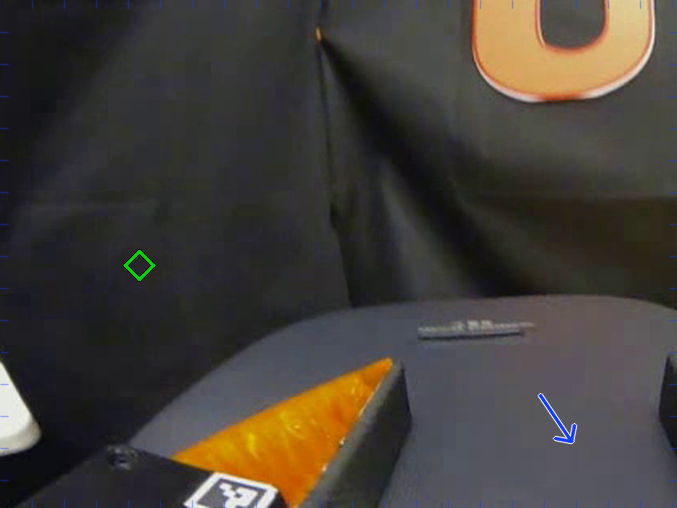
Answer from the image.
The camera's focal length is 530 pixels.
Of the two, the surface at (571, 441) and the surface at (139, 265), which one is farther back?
The surface at (139, 265)
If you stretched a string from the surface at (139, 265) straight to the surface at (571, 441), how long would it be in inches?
29.0in
